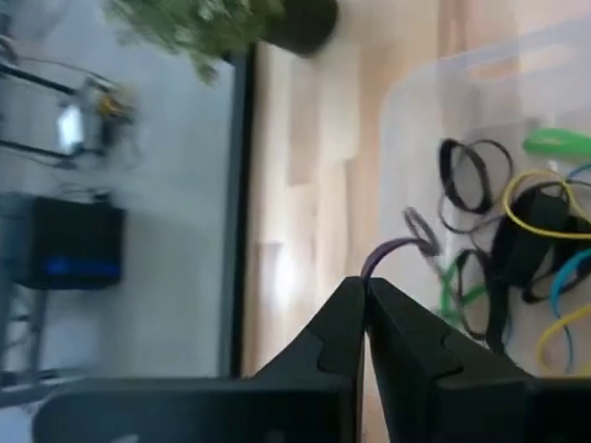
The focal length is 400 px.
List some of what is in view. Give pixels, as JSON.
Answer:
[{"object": "purple band", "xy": [385, 251]}]

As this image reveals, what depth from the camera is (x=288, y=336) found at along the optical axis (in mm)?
374

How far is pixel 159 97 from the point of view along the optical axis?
2487 millimetres

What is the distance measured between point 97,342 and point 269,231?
8.635 ft

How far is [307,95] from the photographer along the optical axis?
0.397 meters

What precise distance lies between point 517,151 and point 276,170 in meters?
0.234

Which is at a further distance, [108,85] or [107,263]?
[108,85]

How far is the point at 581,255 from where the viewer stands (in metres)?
0.199

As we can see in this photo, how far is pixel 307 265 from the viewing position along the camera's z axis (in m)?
0.370

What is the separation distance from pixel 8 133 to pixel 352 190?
178.85 inches

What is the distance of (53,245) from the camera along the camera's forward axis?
2317mm

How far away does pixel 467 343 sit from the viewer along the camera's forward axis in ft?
0.216

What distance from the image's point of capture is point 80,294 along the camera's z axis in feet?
9.407

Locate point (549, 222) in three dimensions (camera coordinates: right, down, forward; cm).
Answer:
(14.0, 0.0, 20.7)

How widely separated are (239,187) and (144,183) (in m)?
2.209

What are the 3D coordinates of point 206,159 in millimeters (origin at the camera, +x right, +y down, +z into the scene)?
(-446, -315, 2069)

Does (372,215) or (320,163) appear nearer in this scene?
(372,215)

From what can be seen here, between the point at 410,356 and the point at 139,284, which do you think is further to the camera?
the point at 139,284
